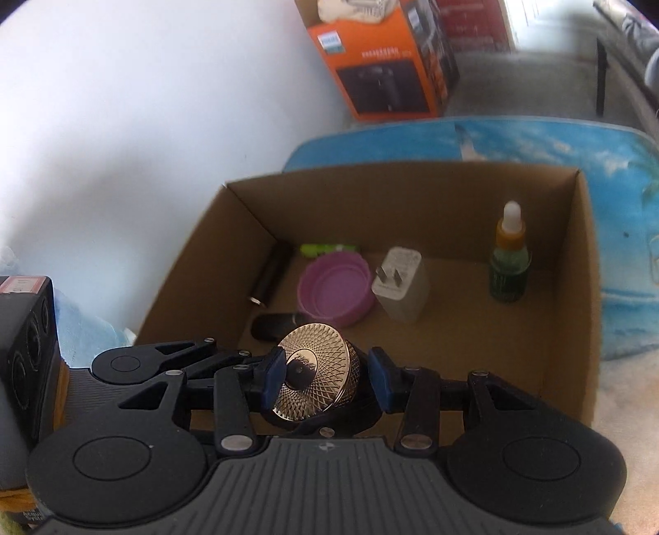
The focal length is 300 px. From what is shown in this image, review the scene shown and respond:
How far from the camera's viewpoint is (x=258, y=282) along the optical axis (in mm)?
320

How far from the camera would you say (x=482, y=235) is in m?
0.207

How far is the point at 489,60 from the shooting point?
114.4 cm

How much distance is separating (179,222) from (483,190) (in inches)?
32.94

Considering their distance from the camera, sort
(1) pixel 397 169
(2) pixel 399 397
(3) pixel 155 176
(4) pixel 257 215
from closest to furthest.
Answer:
1. (2) pixel 399 397
2. (1) pixel 397 169
3. (4) pixel 257 215
4. (3) pixel 155 176

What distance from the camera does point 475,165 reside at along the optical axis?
0.524 feet

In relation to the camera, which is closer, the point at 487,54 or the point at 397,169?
the point at 397,169

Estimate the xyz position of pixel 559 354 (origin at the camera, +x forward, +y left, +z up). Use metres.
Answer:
(0.140, -0.138, -0.043)

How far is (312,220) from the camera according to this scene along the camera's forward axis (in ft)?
0.929

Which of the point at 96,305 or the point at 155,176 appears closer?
the point at 96,305

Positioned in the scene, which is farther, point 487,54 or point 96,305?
point 487,54

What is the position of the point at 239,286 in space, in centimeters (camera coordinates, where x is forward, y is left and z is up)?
(31.0, 9.0, -0.5)

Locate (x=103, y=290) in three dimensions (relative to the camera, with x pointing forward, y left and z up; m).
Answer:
(0.650, 0.585, -0.026)

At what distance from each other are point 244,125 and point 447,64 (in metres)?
0.901

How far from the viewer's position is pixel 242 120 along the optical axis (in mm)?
903

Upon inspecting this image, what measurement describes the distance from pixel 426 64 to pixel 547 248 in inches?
41.11

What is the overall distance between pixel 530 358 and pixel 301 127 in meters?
1.180

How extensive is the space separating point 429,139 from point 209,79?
30.84 inches

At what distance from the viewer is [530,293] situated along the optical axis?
0.204 m

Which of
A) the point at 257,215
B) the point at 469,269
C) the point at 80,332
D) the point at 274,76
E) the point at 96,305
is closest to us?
the point at 469,269

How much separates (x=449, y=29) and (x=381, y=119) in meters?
0.828

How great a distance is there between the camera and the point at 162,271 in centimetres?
79.2

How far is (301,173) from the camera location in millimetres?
231
